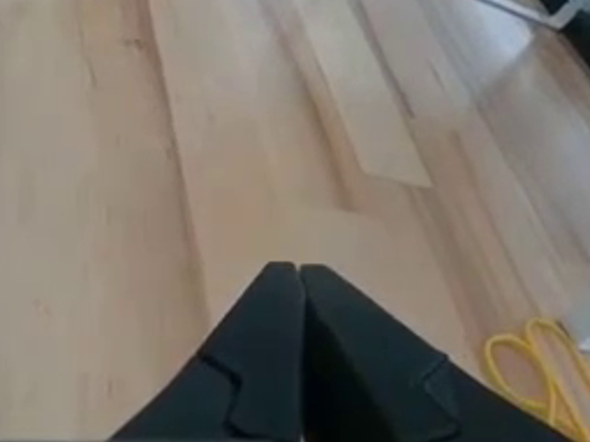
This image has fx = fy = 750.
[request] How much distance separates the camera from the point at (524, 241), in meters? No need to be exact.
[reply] 0.37 m
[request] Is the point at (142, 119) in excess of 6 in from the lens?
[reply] Yes
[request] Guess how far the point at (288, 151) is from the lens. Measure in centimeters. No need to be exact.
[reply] 31 cm
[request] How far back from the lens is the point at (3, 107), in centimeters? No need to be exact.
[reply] 25 cm
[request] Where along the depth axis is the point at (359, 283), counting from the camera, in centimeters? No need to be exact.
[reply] 29 cm
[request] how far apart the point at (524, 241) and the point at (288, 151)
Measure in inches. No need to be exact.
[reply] 5 in
